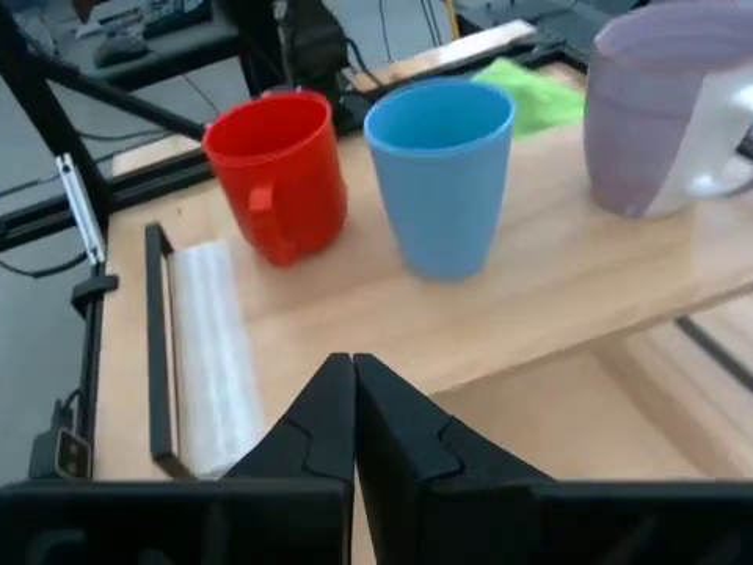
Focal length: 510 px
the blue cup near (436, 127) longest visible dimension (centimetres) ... 12
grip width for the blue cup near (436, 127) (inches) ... 3
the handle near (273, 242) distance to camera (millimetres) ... 340
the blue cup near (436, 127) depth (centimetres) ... 30
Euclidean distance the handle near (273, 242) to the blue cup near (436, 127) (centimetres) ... 13
